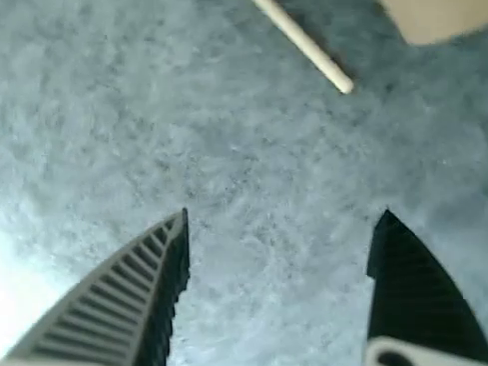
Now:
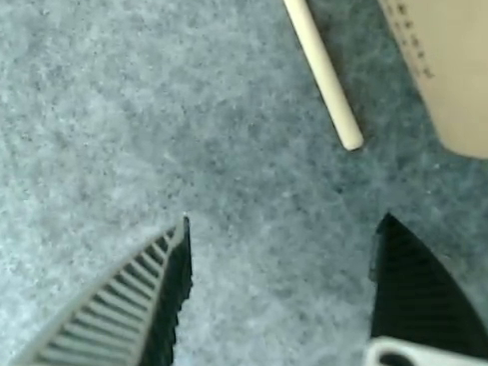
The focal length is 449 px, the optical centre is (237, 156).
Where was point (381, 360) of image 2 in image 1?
on the gripper
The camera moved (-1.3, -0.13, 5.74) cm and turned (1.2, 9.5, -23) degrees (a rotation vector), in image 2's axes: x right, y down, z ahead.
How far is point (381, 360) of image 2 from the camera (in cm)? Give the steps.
In image 1: it moves with the camera, so can't triangulate
Estimated depth ≈ 7.5 cm
